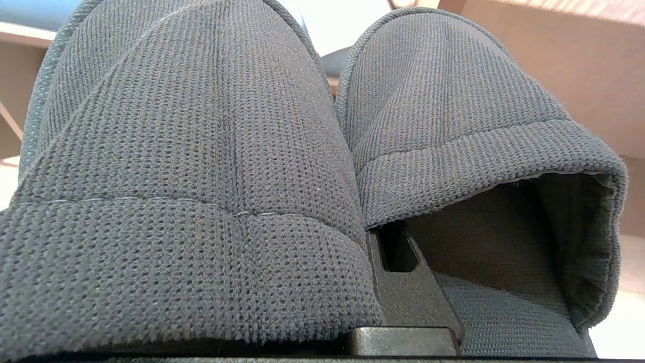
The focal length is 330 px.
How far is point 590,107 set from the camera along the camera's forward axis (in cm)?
110.3

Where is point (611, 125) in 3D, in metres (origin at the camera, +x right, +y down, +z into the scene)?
(1.032, -0.201, 1.148)

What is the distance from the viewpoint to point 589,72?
1016 mm

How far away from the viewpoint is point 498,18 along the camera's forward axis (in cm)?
92.9

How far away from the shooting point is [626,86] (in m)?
1.03

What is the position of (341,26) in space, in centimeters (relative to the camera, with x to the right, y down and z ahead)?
(2.8, -23.4, 49.2)

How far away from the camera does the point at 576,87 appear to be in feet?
3.47

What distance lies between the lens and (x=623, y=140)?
1.19 meters

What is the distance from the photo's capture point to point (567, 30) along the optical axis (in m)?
0.93

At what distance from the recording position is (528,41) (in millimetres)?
965

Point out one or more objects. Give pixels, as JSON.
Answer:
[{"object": "slippers", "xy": [201, 166]}]

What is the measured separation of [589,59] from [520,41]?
225mm

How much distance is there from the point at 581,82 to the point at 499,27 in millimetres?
363
